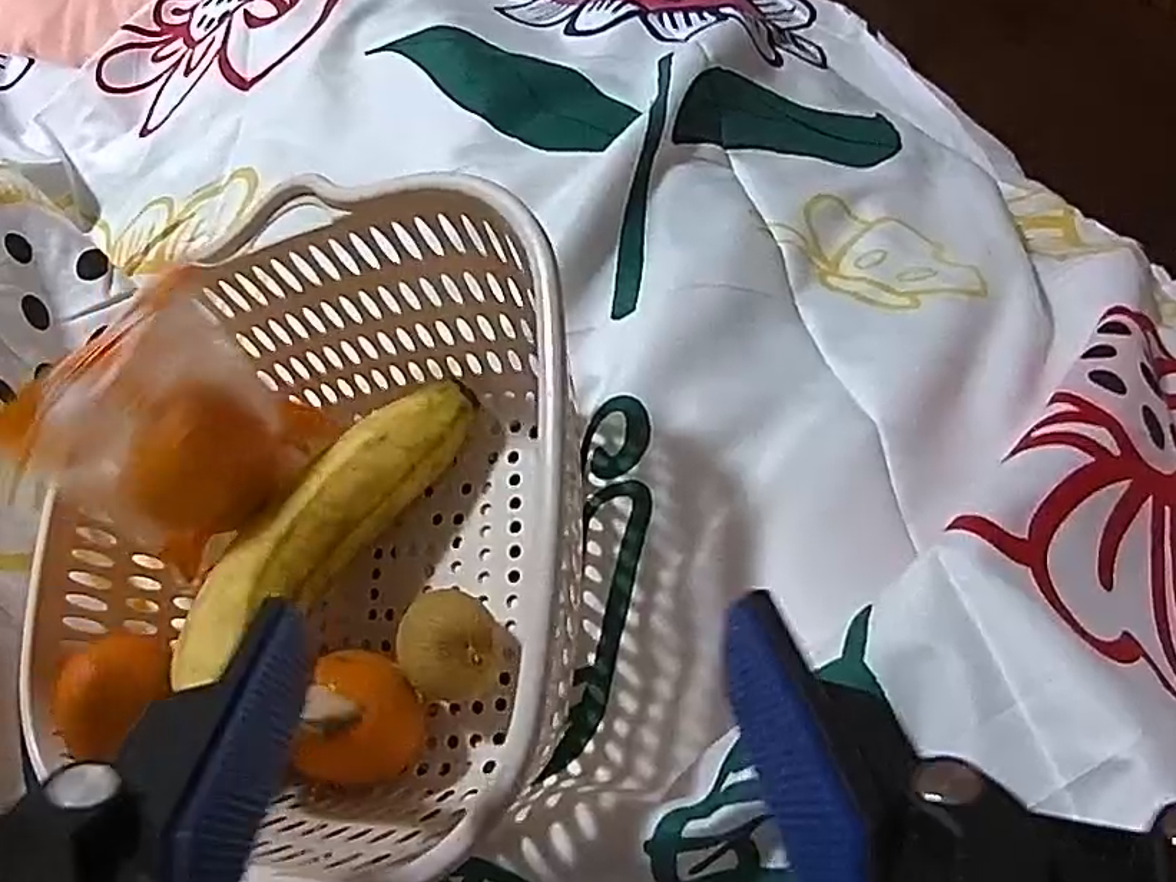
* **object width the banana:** 1.0 in
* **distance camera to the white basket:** 9.5 in
